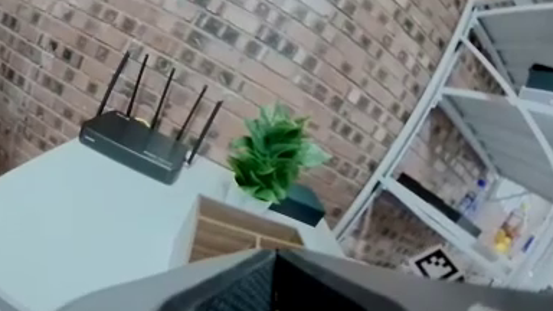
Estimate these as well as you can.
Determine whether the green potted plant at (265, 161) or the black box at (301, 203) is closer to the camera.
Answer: That would be the green potted plant.
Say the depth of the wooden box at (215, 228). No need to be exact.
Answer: It's 28 cm away.
